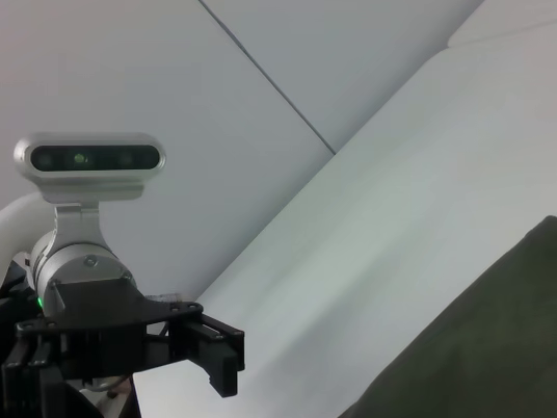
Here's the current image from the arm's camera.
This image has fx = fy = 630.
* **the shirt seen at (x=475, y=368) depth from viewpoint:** 0.365 m
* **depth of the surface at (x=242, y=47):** 0.838 m
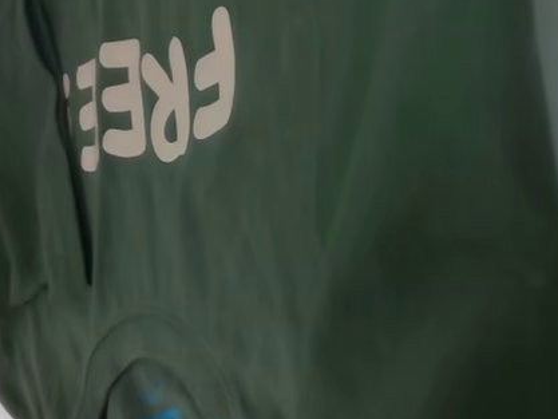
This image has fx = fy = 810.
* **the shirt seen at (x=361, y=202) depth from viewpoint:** 0.230 m
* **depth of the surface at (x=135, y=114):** 0.379 m
